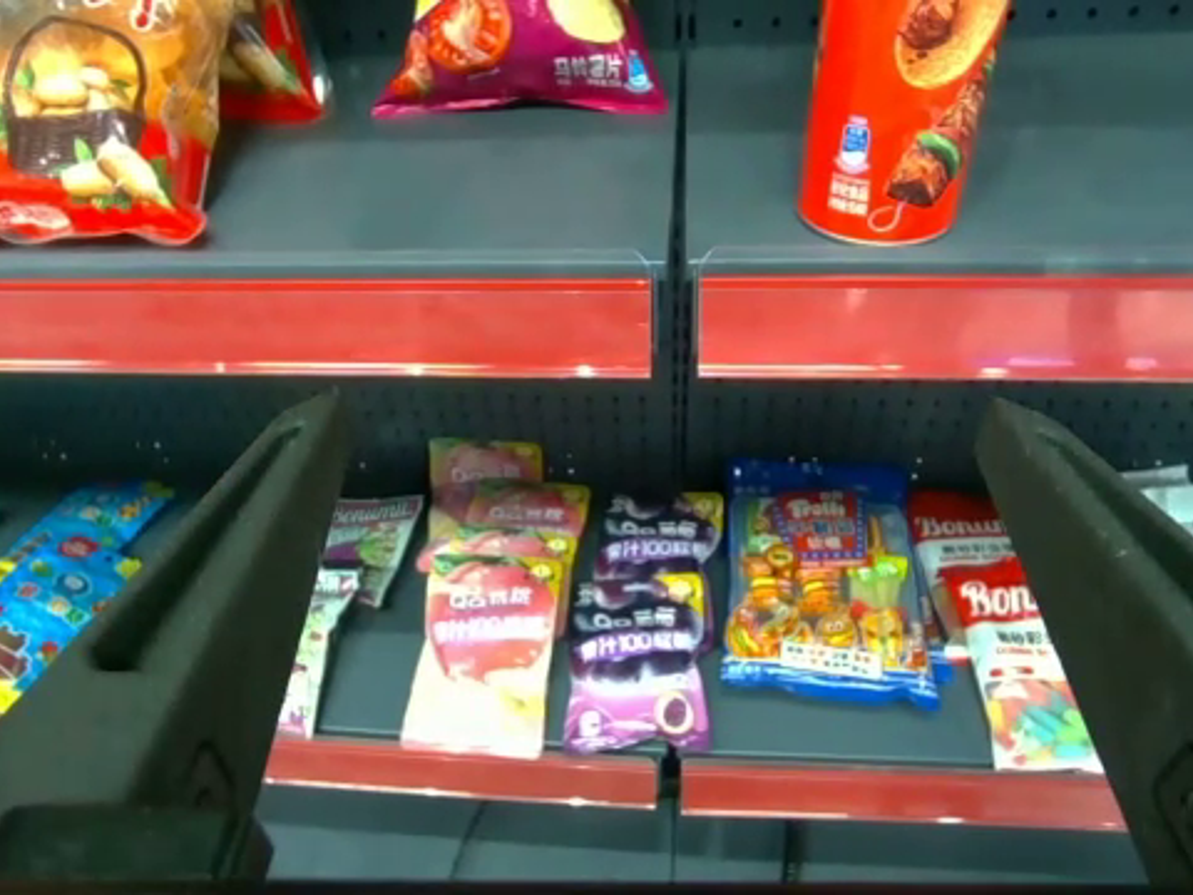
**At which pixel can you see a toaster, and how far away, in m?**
I can't answer that: there isn't a toaster in the photo.

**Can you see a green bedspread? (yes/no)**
No.

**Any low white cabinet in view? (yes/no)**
No.

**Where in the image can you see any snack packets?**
x=635, y=622

